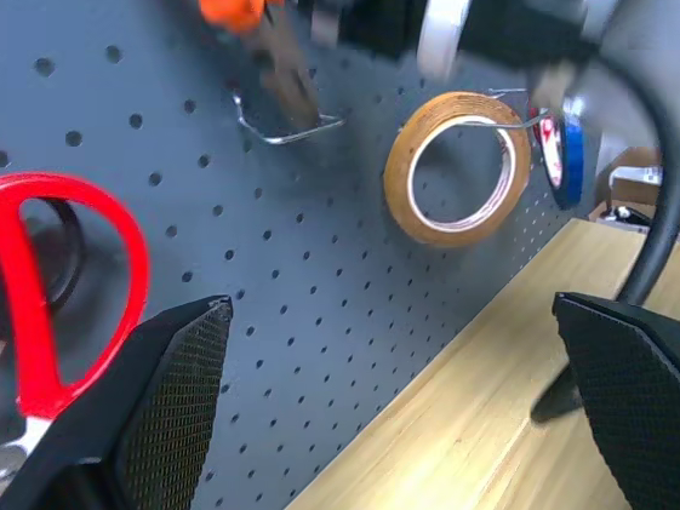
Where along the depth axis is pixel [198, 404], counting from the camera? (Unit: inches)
approx. 3.3 in
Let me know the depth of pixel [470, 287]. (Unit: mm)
approx. 441 mm
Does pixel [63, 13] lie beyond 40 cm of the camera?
no
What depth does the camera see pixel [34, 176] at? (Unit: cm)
approx. 15.2 cm
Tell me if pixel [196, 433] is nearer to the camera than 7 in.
yes
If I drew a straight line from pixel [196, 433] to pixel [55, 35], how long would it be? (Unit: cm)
approx. 15.5 cm
